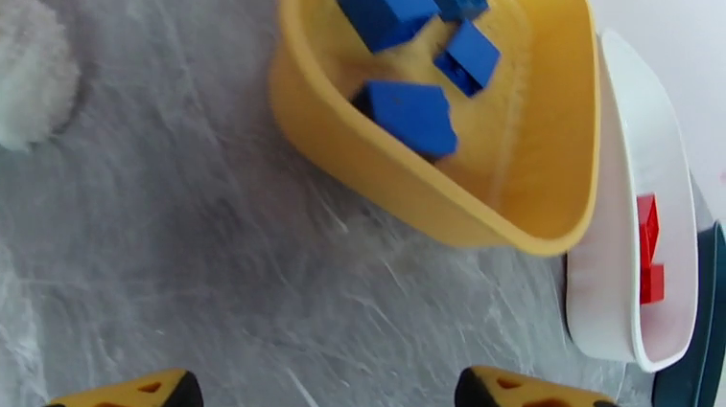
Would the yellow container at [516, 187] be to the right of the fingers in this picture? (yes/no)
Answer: Yes.
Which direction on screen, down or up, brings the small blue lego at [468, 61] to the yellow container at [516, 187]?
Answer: down
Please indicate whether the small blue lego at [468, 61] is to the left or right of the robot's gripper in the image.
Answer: right
